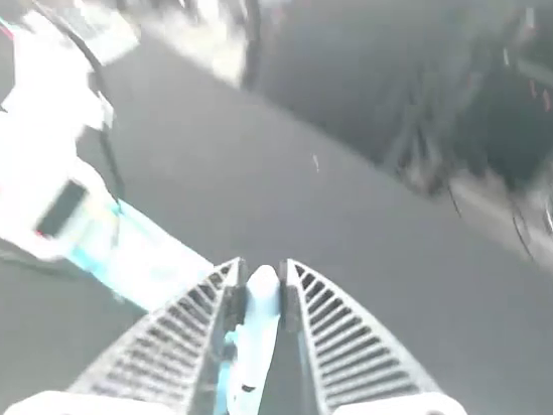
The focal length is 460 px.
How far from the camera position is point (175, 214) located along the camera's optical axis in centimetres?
48.5

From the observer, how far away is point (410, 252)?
1.573ft

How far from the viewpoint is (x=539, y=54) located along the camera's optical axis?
109.6 centimetres

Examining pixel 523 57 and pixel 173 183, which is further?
pixel 523 57

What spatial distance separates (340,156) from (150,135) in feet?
0.776

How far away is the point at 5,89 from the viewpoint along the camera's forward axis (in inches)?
23.57

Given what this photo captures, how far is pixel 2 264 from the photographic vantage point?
433 millimetres

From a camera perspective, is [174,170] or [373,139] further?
[373,139]

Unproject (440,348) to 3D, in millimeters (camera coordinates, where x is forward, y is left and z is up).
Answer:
(414, -148, -127)

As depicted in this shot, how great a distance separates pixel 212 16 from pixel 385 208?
1931mm

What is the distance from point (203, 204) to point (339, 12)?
41.6 centimetres

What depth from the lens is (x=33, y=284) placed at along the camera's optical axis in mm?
421

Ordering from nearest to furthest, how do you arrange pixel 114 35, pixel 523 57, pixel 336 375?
pixel 336 375
pixel 114 35
pixel 523 57

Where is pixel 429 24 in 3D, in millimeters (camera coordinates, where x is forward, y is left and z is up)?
(674, -229, 274)

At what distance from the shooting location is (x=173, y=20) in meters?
2.122

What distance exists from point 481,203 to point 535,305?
947 millimetres

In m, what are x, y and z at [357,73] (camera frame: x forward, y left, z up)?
(0.776, -0.138, 0.231)

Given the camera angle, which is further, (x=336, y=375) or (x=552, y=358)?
(x=552, y=358)

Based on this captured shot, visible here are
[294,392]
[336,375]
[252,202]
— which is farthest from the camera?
[252,202]

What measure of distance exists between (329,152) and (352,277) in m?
0.181

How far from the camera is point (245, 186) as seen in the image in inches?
20.45

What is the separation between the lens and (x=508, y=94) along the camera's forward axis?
3.903ft

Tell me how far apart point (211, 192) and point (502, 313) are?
321 millimetres
